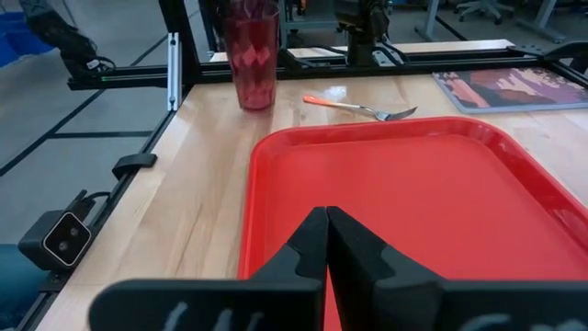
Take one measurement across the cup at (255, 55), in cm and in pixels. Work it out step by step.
Real size: about 7.4 cm
Edges: (228, 55), (277, 55)
Size in the image = 277 - 228 = 49 px
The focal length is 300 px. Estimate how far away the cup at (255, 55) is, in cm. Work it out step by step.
Distance from the camera = focal length * real size / size in the image = 300 * 7.4 / 49 = 45.3 cm
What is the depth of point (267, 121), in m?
0.497
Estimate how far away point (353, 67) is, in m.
0.599
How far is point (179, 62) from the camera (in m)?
0.561
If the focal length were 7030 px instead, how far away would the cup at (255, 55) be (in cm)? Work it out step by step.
Distance from the camera = focal length * real size / size in the image = 7030 * 7.4 / 49 = 1061.7 cm
